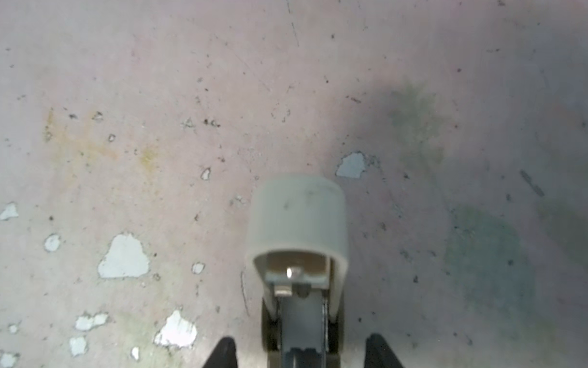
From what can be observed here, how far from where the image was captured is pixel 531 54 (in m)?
0.130

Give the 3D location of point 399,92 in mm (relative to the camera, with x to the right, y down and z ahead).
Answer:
(43, -35, 132)

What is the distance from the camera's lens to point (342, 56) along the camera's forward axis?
0.134 m

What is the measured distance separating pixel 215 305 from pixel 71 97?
0.104 metres

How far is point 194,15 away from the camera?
0.138 meters

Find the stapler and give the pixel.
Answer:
[296, 265]

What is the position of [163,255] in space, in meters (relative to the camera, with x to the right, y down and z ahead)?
(-0.054, 0.027, 0.137)

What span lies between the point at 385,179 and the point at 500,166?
4.5cm

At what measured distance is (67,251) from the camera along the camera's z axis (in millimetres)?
139

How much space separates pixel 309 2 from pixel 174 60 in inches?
2.45

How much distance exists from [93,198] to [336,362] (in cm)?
11.4

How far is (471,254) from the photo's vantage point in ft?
0.425

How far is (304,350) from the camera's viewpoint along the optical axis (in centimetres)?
11.3

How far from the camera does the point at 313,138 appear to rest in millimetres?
134

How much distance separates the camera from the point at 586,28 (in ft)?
0.422
